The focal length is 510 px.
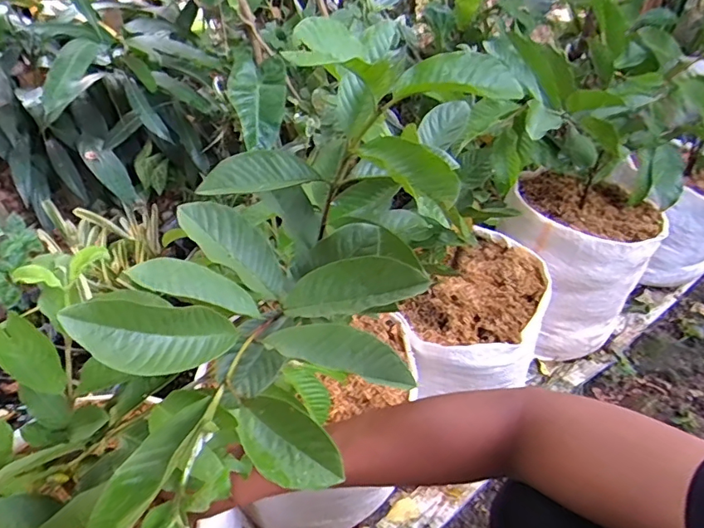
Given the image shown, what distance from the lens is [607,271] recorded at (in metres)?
0.853

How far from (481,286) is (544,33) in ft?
6.254

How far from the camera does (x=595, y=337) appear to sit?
95.6 cm

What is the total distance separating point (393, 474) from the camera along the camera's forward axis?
1.404 feet

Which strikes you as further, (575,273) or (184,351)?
(575,273)

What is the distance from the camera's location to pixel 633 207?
943 millimetres

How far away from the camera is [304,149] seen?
97.4cm

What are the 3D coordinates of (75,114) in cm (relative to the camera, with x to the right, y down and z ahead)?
(-60.5, -32.9, 110.8)

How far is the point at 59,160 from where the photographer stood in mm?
1081

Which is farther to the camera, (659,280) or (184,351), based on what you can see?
(659,280)

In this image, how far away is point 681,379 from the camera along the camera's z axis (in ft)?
3.206

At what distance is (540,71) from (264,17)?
609mm

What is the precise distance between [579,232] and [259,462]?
0.710 metres

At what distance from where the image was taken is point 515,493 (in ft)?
1.300

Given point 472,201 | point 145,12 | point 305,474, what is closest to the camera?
point 305,474

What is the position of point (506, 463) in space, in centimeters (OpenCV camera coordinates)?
(12.0, 15.5, 39.3)

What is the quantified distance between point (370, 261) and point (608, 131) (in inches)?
20.37

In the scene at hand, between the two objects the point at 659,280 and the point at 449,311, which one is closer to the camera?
the point at 449,311

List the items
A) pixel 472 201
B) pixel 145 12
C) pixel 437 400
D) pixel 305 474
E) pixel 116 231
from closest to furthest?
pixel 305 474
pixel 437 400
pixel 472 201
pixel 116 231
pixel 145 12

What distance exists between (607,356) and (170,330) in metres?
0.935

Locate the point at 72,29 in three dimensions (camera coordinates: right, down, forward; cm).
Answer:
(-50.8, -42.7, 92.0)

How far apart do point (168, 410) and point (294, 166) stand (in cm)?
22.5

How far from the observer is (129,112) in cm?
98.7
